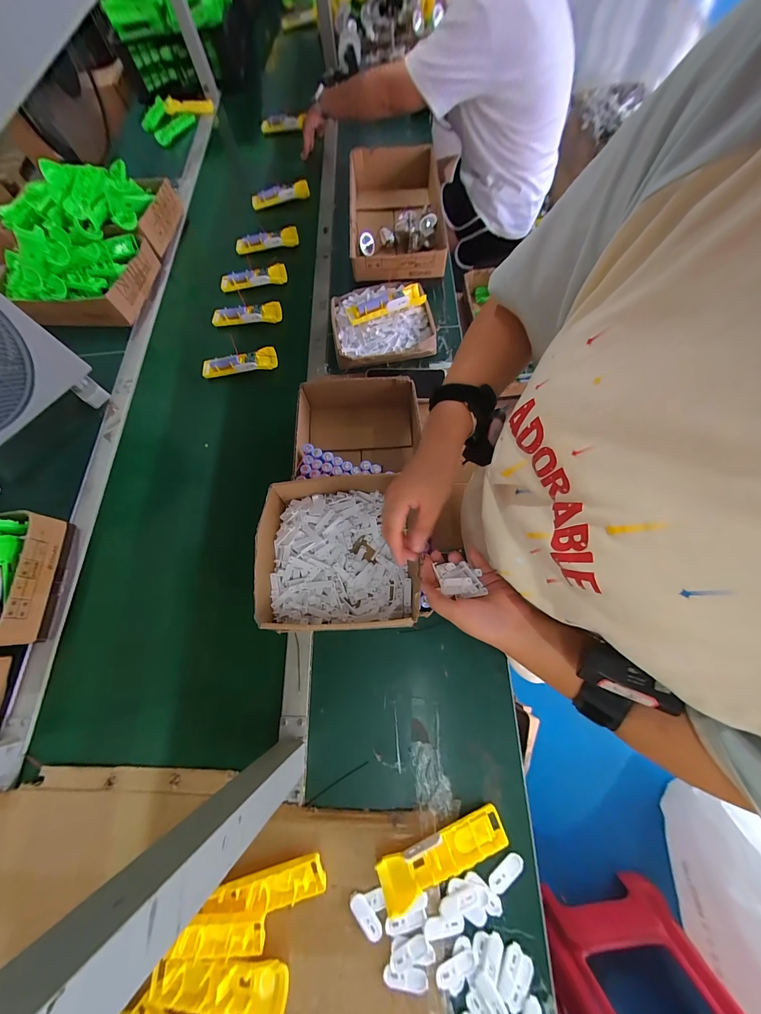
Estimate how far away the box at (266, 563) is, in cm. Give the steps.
Opposite edges: (254, 563), (415, 564)
Real size ≈ 22.0 cm
Size in pixels = √((415 - 254)² + (564 - 563)²) = 161 px
Focal length ≈ 330 px
Distance from the camera = focal length × real size / size in pixels = 330 × 22.0 / 161 = 45.1 cm
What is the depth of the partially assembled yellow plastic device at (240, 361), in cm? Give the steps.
Opposite edges: (202, 368), (277, 357)
Real size ≈ 16.7 cm
Size in pixels = √((277 - 202)² + (368 - 357)²) = 76 px
Distance from the camera = focal length × real size / size in pixels = 330 × 16.7 / 76 = 72.5 cm
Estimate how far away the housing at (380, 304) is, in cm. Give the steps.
Opposite edges: (345, 313), (422, 289)
Real size ≈ 16.6 cm
Size in pixels = √((422 - 345)² + (313 - 289)²) = 81 px
Distance from the camera = focal length × real size / size in pixels = 330 × 16.6 / 81 = 67.6 cm
